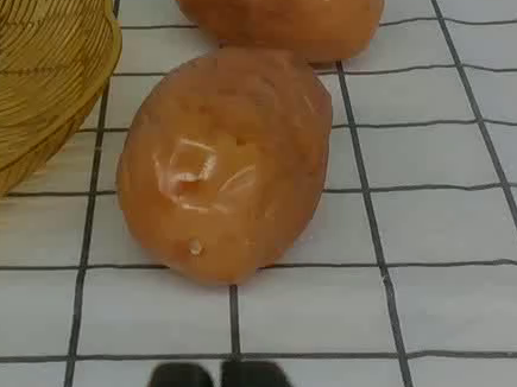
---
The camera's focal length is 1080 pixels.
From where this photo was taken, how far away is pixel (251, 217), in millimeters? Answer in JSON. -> {"value_mm": 311}
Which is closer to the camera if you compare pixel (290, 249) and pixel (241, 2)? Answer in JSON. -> {"value": "pixel (290, 249)"}
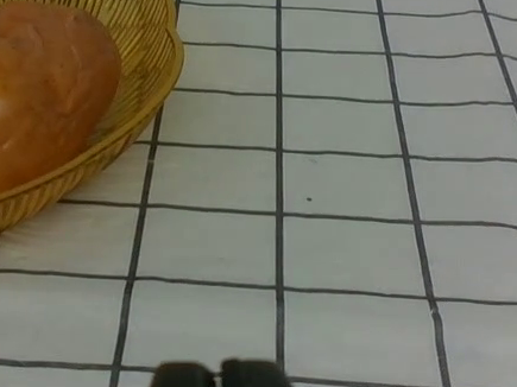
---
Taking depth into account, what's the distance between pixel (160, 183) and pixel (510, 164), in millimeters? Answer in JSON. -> {"value_mm": 134}
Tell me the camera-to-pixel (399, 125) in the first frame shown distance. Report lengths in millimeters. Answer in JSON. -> {"value_mm": 416}
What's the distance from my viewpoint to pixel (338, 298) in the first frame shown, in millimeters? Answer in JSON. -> {"value_mm": 338}
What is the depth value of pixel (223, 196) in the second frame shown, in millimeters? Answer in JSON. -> {"value_mm": 387}
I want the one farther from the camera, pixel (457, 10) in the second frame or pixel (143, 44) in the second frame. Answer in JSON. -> {"value": "pixel (457, 10) in the second frame"}
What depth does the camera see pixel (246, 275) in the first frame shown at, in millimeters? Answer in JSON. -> {"value_mm": 327}
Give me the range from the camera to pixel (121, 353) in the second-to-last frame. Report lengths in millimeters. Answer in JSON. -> {"value_mm": 316}
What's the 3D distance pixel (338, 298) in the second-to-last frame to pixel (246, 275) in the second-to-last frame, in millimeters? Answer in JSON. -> {"value_mm": 31}
